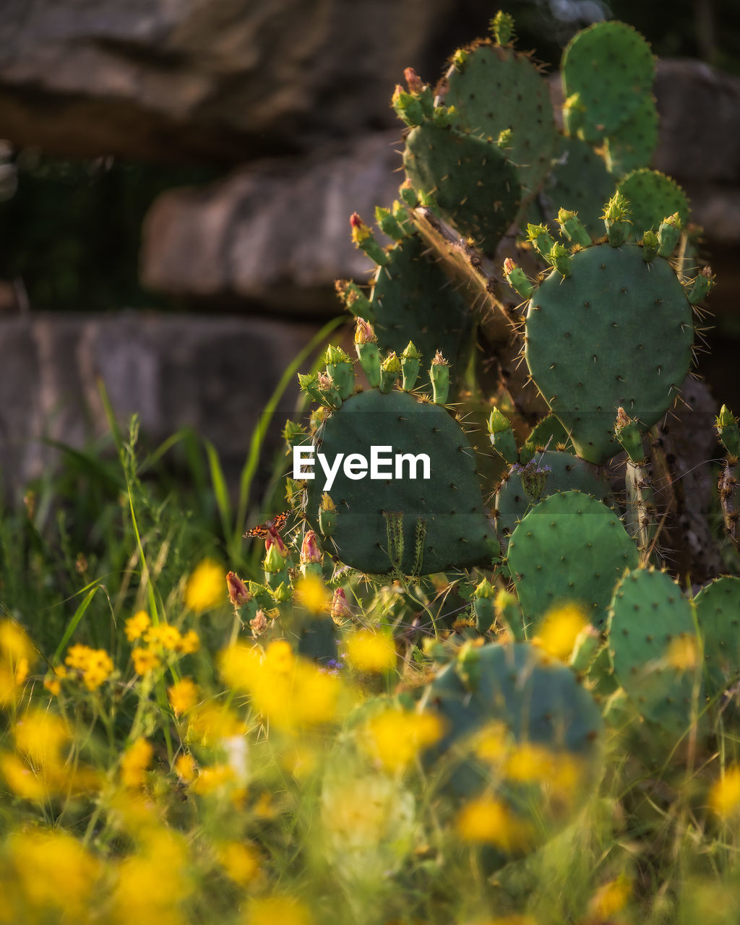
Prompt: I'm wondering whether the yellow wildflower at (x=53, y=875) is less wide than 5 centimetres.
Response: No

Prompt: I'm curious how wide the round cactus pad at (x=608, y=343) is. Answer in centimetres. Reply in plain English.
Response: For the round cactus pad at (x=608, y=343), the width is 15.6 centimetres.

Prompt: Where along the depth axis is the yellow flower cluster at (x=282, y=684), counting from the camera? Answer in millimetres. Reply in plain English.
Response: The yellow flower cluster at (x=282, y=684) has a depth from the camera of 1013 millimetres.

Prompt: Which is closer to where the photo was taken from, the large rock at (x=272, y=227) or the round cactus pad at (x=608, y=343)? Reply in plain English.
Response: Of the two, the large rock at (x=272, y=227) and the round cactus pad at (x=608, y=343), the one nearest the camera is the round cactus pad.

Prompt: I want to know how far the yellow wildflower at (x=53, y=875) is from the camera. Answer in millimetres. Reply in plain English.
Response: In camera coordinates, the yellow wildflower at (x=53, y=875) has a depth of 868 millimetres.

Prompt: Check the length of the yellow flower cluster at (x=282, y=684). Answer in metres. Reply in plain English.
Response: The actual length of the yellow flower cluster at (x=282, y=684) is close to 0.093 metres.

